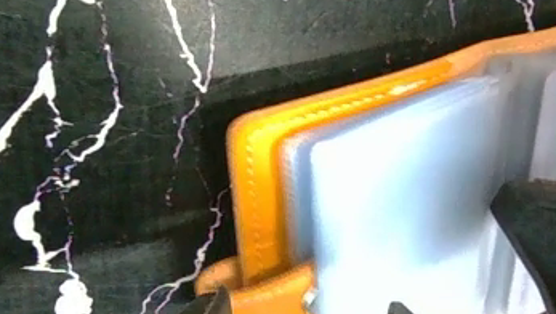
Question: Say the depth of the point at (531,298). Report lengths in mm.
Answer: approximately 223 millimeters

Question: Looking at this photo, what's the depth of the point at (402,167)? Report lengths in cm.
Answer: approximately 16 centimeters

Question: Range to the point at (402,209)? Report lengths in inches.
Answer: approximately 7 inches

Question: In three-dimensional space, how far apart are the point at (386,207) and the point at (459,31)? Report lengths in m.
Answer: approximately 0.05 meters

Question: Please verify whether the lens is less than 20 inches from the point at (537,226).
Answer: yes

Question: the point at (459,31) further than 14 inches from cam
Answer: no

